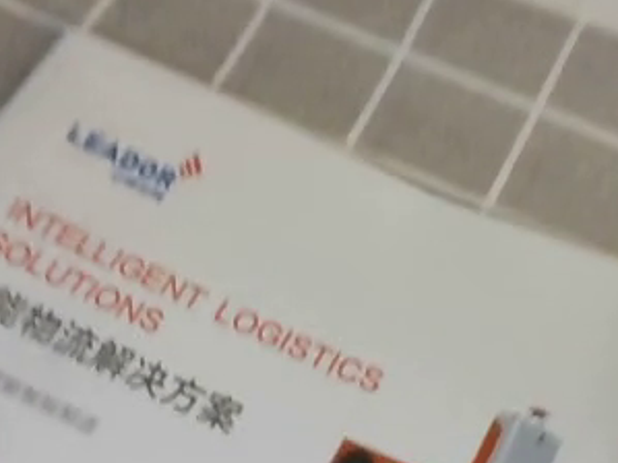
Which is closer to the camera if you compare point <592, 389> and point <501, 112>?
point <592, 389>
What's the camera depth reading for point <335, 426>? In millimeters, please. Digits only.
337
Please tell me the depth of point <426, 187> as seen from the camera. In millimeters, please. Digits only.
381
Depth to point <418, 286>, please. In millimeters, please. Digits only.
361
I need the actual distance from point <346, 143> to point <501, 112>, not the on-screen one. In millimeters, please. Digits only.
51
